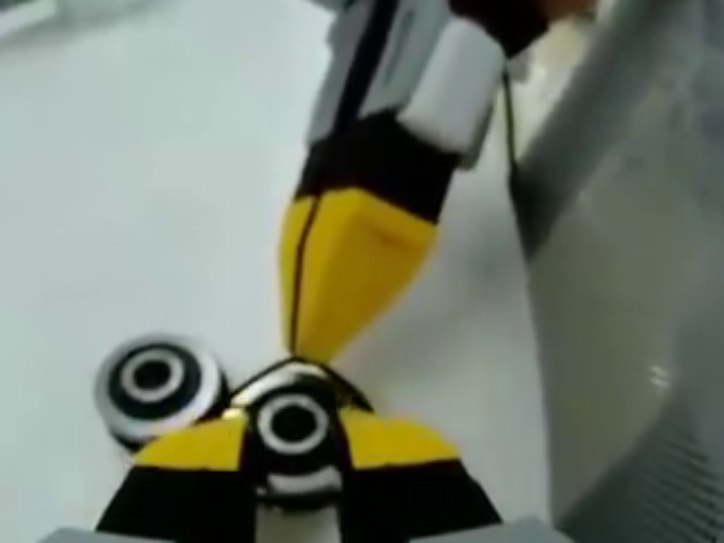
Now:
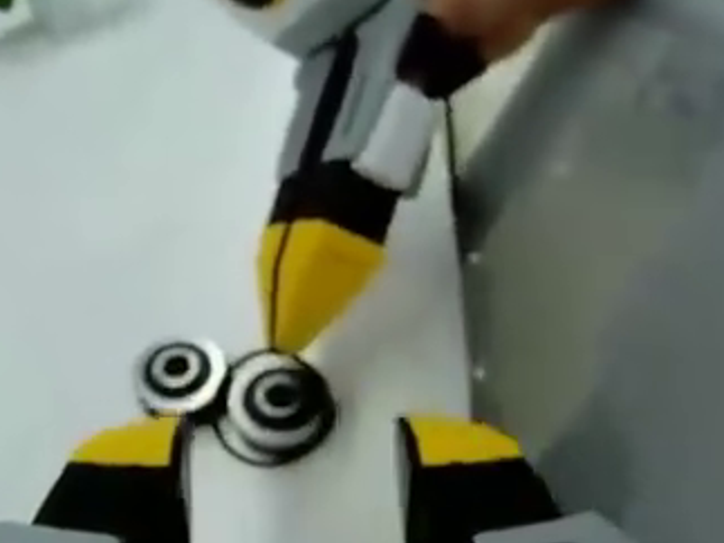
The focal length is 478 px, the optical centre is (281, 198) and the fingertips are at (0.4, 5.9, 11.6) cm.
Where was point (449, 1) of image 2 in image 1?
out of view
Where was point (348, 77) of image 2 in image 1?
[391, 20]
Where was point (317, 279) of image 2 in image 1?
[349, 263]
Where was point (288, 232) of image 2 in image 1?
[316, 206]
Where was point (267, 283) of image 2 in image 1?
[290, 272]
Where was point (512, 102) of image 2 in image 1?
[577, 77]
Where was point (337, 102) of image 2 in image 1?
[378, 49]
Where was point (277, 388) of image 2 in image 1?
[293, 410]
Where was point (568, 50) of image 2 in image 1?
[638, 10]
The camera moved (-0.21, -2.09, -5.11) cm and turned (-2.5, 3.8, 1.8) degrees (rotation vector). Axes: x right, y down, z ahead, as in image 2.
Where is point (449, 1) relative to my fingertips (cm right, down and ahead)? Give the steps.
Same point in image 1: out of view, so can't triangulate
Depth by eye ≈ 17.9 cm
Right of the camera ≈ 7.0 cm
Down from the camera ≈ -8.2 cm
Offset = (right, down, depth) - fingertips = (7.0, -8.2, 17.9) - (0.4, 5.9, 11.6) = (6.6, -14.1, 6.3) cm
Between the fingers? no
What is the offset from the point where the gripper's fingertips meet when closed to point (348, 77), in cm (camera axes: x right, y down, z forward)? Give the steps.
Same point in image 1: (391, 20)
Lens distortion: too large to triangulate
Depth by eye ≈ 19.1 cm
Right of the camera ≈ 2.8 cm
Down from the camera ≈ -5.0 cm
Offset = (right, down, depth) - fingertips = (2.8, -5.0, 19.1) - (0.4, 5.9, 11.6) = (2.4, -10.9, 7.5) cm
Between the fingers? no
